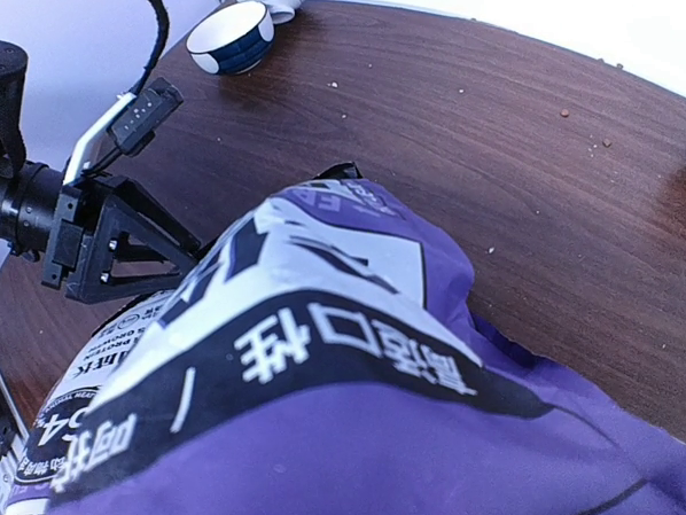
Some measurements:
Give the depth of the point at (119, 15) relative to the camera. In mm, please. 487 millimeters or so.
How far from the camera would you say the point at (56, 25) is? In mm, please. Estimated at 410 millimeters.
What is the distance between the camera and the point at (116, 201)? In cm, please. I'd estimate 19.5 centimeters.
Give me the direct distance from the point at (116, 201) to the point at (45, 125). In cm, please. About 47.0 centimeters.
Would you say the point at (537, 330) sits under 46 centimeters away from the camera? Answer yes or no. yes
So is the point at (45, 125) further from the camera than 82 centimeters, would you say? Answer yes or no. no
